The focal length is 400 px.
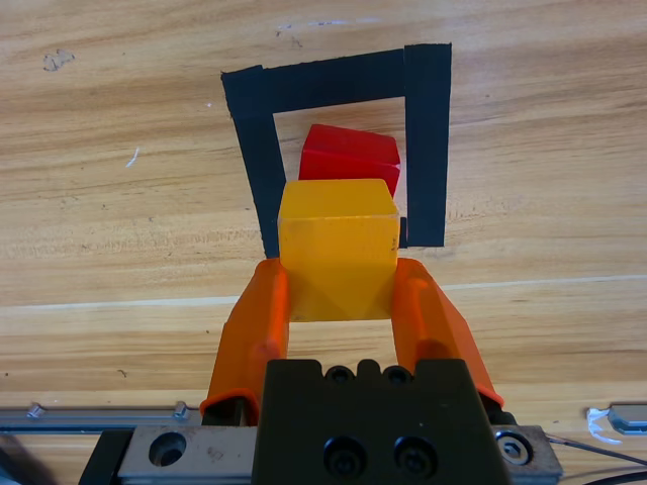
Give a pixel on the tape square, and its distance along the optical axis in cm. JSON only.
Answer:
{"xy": [427, 142], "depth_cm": 19.0}

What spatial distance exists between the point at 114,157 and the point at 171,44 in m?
0.068

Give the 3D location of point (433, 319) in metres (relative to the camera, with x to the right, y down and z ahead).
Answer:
(0.030, 0.019, 0.108)

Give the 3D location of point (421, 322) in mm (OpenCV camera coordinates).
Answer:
(26, 19, 107)

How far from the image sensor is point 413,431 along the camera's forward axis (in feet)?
0.223

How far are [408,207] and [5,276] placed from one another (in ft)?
0.874

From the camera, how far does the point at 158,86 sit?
186 mm

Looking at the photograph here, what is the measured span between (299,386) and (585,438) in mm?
330

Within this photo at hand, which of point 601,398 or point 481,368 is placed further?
point 601,398

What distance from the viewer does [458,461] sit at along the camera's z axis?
6.3 centimetres

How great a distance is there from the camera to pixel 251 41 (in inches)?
6.79

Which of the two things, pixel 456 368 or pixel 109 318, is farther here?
pixel 109 318

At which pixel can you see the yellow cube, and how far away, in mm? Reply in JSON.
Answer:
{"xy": [338, 249], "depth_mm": 128}

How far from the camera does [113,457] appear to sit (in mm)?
75

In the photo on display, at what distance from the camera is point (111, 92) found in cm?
19.0

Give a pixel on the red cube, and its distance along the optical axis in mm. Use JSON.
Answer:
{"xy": [351, 160], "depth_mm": 156}

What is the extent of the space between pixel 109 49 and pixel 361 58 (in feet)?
0.377

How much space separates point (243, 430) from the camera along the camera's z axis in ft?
0.259

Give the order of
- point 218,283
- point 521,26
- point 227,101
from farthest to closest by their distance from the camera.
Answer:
point 218,283
point 227,101
point 521,26

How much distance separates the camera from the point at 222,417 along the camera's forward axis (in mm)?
87
